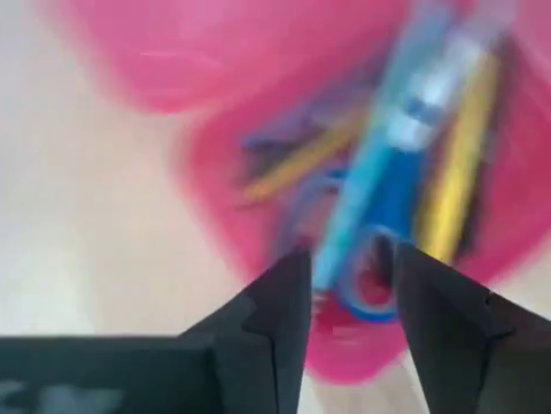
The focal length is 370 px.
The gap between the jaw tips and the yellow pen near column 448, row 199 is about 93 mm.
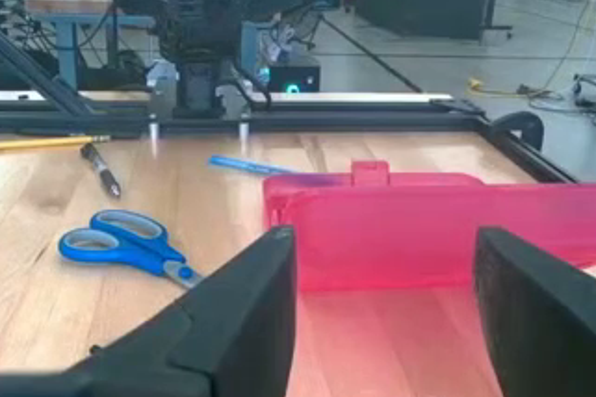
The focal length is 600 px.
The gap between the jaw tips and the scissors near column 127, row 238 is about 386 mm.
